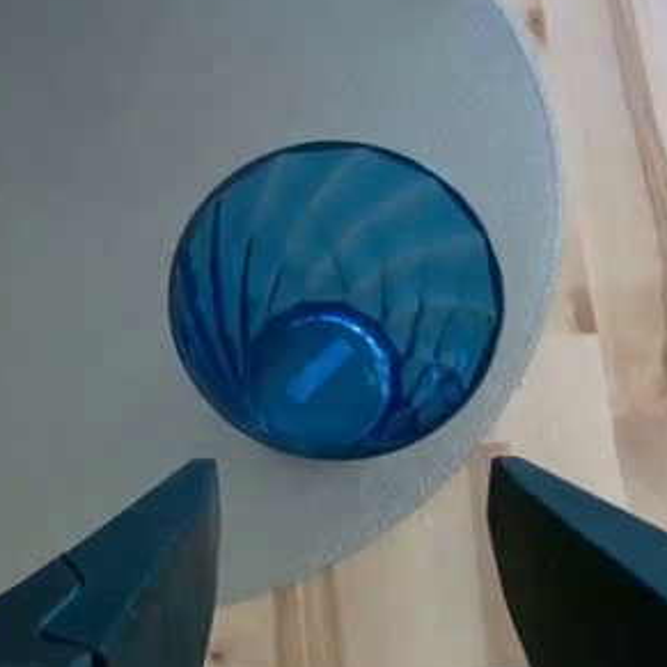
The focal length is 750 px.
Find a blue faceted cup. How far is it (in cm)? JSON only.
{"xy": [338, 285], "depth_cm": 29.6}
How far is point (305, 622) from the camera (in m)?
0.285
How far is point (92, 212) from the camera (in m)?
0.323
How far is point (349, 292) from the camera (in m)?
0.298
